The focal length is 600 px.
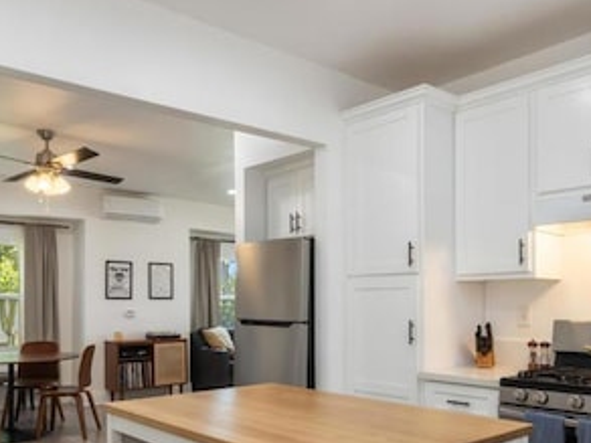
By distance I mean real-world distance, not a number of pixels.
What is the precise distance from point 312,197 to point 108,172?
10.9 feet

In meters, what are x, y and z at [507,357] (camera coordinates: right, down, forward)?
(1.23, 0.79, 3.34)

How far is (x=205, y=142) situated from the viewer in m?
5.26

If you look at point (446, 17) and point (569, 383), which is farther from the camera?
point (446, 17)

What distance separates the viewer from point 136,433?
6.46 feet

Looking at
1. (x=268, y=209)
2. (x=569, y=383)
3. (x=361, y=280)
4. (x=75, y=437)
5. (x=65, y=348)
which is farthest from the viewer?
(x=65, y=348)

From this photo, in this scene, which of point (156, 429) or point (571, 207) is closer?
point (156, 429)

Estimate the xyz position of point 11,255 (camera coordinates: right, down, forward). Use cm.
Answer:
(-333, 45, 736)

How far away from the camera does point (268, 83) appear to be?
3374 mm

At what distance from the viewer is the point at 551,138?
2937 millimetres

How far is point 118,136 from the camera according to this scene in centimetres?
514

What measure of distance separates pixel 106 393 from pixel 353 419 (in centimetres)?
610

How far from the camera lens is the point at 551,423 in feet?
7.70

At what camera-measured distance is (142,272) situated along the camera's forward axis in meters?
7.73

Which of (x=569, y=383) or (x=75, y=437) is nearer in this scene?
(x=569, y=383)

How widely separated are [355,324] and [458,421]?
1.80m

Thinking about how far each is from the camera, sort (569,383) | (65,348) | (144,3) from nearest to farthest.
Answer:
(569,383) < (144,3) < (65,348)

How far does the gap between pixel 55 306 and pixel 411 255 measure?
5512 millimetres

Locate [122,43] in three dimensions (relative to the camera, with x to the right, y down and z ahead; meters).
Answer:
(-0.75, -0.77, 2.85)

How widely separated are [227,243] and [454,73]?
5691mm

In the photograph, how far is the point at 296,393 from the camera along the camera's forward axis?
7.50 feet

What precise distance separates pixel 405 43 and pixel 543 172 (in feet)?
3.36

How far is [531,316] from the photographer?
129 inches
